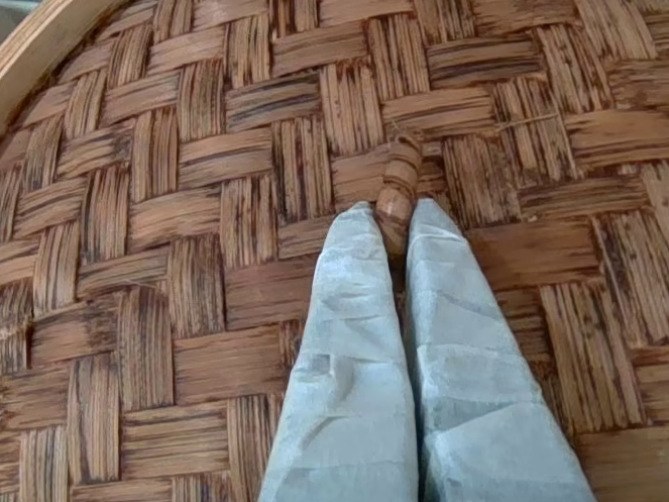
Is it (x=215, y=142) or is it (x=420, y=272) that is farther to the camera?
(x=215, y=142)

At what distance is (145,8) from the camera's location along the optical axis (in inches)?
7.94

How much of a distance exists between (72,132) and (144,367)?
7.8 centimetres

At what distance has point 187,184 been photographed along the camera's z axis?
169 mm

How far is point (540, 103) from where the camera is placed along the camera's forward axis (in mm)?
156

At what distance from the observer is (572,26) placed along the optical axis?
0.16m

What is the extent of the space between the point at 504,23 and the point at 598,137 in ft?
0.14

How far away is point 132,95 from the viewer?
18.7cm

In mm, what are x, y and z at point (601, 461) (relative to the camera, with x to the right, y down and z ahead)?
(52, 41, 125)

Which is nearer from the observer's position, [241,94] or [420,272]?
[420,272]

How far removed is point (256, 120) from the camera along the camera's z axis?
171mm

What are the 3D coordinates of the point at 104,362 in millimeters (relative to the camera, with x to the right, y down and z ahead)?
(-55, 27, 157)

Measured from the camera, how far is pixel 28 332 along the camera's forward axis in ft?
0.55

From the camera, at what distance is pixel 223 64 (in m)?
0.18

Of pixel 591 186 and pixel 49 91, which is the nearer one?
pixel 591 186

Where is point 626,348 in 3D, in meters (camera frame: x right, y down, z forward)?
(0.059, 0.020, 0.131)

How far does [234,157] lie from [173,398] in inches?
2.44

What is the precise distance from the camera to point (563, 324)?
5.32 inches

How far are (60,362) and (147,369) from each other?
0.03 m
